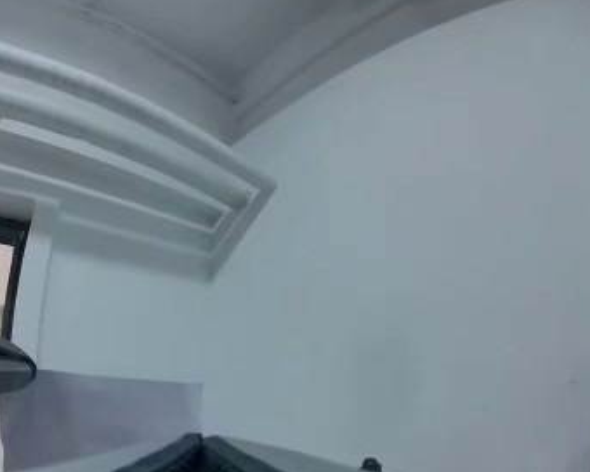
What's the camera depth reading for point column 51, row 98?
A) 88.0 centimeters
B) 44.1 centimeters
A
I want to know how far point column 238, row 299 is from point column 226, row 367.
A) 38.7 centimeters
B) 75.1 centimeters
A
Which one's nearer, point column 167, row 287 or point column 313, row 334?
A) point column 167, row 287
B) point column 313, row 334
B
